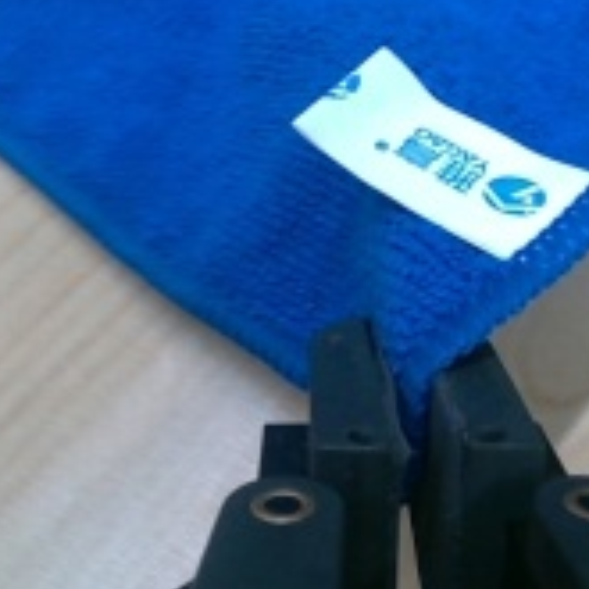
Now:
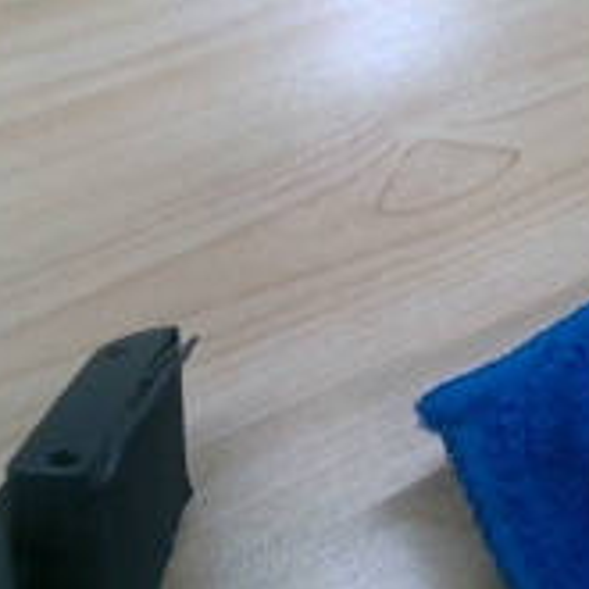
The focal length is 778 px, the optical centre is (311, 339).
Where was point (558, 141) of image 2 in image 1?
out of view
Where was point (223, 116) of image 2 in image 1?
out of view
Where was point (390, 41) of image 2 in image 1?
out of view
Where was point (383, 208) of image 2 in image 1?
out of view
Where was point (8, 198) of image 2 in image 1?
out of view
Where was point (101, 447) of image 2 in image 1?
on the gripper
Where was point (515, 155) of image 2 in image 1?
out of view
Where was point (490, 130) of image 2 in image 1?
out of view
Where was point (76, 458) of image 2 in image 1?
on the gripper
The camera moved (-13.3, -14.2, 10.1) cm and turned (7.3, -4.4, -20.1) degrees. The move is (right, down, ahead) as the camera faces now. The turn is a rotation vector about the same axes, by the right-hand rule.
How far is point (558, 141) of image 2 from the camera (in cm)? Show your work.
Same point in image 1: out of view, so can't triangulate
Depth: about 15.1 cm
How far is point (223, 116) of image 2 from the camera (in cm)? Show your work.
Same point in image 1: out of view, so can't triangulate
Depth: about 15.2 cm
